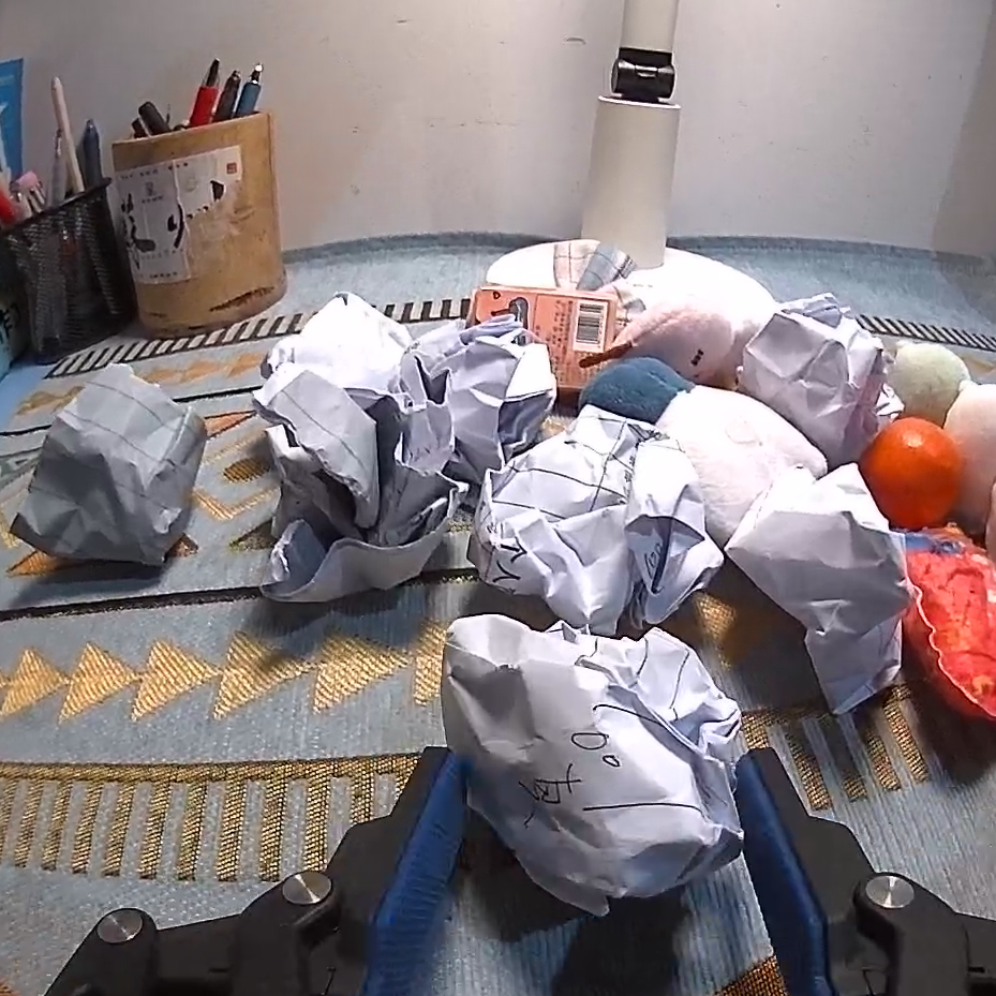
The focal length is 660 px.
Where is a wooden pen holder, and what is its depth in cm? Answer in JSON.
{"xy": [201, 217], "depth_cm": 25.8}
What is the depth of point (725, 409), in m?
0.193
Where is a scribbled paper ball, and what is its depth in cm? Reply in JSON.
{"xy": [592, 753], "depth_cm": 10.2}
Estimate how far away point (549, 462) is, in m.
0.167
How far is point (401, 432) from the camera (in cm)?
15.6
